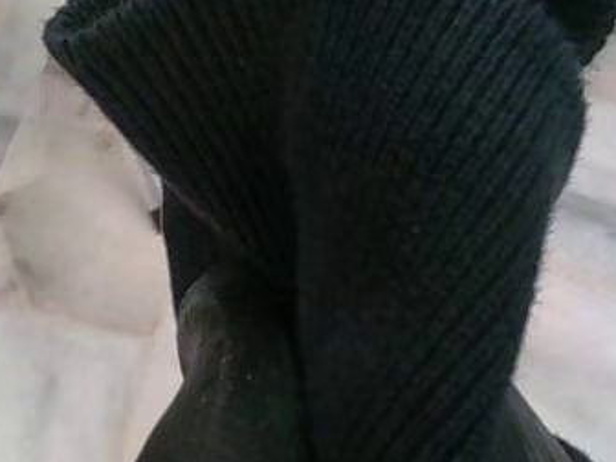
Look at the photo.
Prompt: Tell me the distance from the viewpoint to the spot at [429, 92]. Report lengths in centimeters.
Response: 5.8

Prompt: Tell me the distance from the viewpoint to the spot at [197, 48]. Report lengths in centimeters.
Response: 6.7

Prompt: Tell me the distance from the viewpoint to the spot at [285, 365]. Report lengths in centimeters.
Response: 6.6

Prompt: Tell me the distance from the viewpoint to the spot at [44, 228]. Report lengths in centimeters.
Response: 95.6

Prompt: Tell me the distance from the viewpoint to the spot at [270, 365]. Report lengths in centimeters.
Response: 6.6

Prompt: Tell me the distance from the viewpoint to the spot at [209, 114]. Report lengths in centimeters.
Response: 6.9

